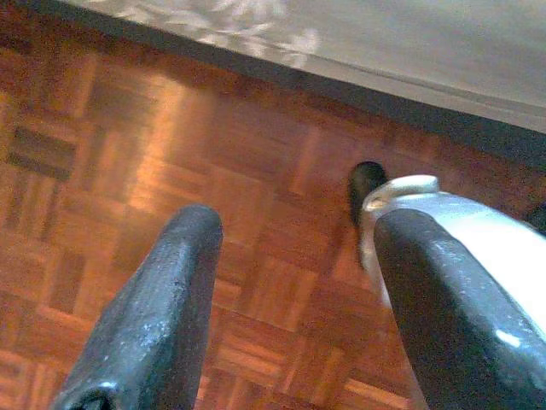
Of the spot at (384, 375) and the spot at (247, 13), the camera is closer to the spot at (247, 13).
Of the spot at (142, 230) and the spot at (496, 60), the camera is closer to the spot at (496, 60).
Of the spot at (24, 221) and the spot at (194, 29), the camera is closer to the spot at (194, 29).
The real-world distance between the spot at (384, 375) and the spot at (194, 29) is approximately 28 in.
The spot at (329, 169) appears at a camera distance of 25 in.
